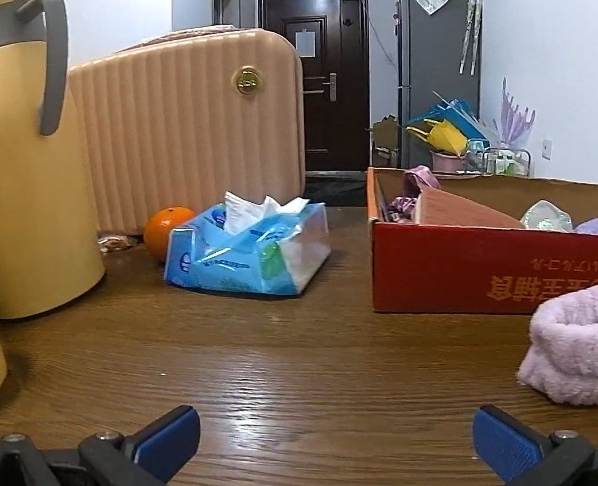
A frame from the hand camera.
Q: depth from camera for the spot at <46, 305>
A: Approx. 344 mm
Q: What depth would a depth sensor at the camera report for the spot at <76, 262>?
A: Approx. 366 mm
Q: How far away from the viewer does the spot at <388, 340> sit?
A: Approx. 281 mm
Q: In this image, which is closer: the spot at <513, 9> or the spot at <111, 221>?
A: The spot at <111, 221>
Q: Depth estimate for the spot at <288, 30>, please.
A: Approx. 4361 mm
